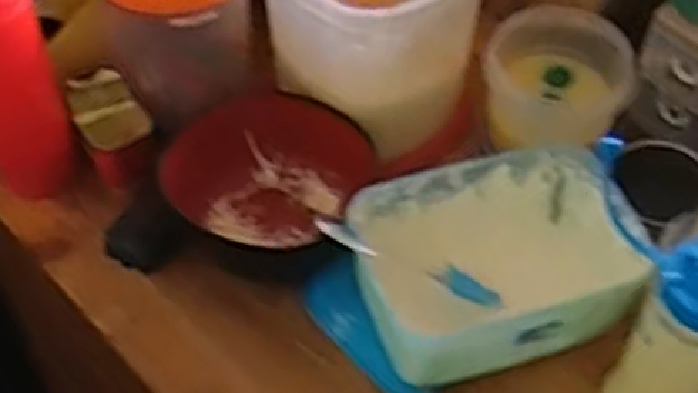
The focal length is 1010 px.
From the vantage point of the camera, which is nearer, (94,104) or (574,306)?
(574,306)

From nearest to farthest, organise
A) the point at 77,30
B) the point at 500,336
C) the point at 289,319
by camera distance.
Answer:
the point at 500,336 → the point at 289,319 → the point at 77,30

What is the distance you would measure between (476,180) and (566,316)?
0.134 metres

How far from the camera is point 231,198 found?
2.704 ft

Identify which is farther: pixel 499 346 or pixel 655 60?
pixel 655 60

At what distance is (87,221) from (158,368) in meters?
0.159

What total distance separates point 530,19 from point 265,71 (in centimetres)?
23.4

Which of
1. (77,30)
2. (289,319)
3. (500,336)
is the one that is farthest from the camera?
(77,30)

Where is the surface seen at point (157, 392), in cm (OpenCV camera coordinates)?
(-14.0, 14.3, 73.5)

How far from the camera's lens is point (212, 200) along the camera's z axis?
811 millimetres

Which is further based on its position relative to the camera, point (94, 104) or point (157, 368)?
point (94, 104)

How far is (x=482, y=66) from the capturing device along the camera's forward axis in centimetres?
85.2

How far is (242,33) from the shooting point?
0.879m

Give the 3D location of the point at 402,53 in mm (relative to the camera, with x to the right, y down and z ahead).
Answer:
(40, -107, 763)

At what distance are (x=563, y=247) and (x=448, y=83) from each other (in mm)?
168

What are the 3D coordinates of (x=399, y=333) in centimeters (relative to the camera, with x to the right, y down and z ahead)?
(3.5, 9.5, 69.5)

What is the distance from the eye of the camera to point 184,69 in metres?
0.888

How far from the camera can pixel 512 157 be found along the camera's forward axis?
30.42 inches

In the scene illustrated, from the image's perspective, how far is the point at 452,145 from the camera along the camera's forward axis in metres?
0.878

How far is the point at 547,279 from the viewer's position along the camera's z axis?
85.4cm

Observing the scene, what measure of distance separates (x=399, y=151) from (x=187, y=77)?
198 mm

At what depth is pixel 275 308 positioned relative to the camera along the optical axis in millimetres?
799

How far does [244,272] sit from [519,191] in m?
0.227
